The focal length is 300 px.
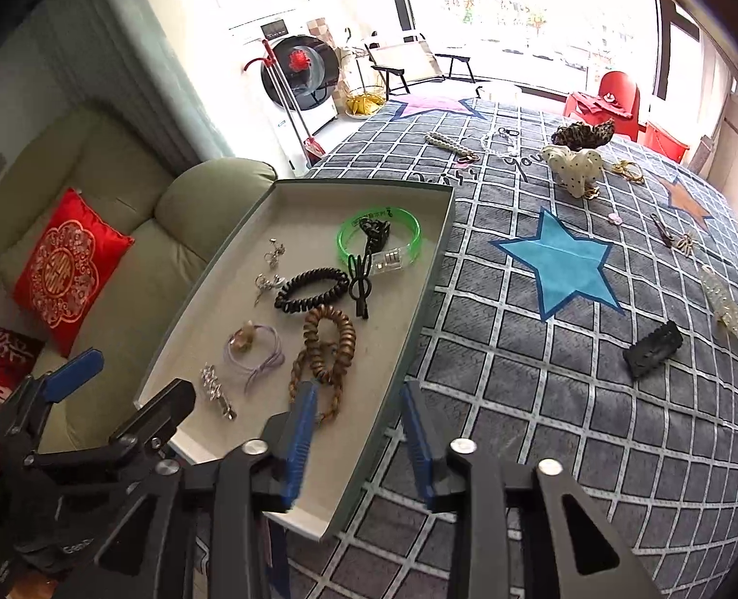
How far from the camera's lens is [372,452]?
0.156 meters

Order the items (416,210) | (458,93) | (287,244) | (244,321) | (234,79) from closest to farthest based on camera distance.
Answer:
(244,321), (416,210), (287,244), (234,79), (458,93)

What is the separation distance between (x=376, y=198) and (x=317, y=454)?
0.769 ft

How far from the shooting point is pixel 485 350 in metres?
0.201

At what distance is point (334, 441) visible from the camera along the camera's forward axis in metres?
0.182

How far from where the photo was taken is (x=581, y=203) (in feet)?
0.856

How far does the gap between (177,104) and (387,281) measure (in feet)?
2.826

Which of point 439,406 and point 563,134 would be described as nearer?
point 439,406

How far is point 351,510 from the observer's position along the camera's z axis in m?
0.156

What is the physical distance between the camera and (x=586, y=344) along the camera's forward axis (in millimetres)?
182

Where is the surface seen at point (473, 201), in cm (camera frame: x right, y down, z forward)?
(10.9, -10.3, 28.6)

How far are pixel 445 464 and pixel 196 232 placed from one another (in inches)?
22.93

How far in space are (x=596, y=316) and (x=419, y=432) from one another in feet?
0.668

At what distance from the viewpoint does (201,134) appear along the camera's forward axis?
706 millimetres

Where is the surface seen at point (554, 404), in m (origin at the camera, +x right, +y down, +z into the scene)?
(0.127, 0.069, 0.166)

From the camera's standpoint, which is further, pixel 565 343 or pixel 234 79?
pixel 234 79

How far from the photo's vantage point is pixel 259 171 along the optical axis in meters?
0.541

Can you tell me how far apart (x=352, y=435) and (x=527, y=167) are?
1.161 ft

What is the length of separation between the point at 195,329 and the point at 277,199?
17.4 cm

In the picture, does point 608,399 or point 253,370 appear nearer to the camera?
point 608,399

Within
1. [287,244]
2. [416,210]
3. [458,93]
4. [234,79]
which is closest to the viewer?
[416,210]

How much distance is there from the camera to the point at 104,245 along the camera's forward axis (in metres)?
0.575

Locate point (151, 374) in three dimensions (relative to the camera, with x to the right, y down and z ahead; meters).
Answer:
(-0.197, 0.066, 0.213)
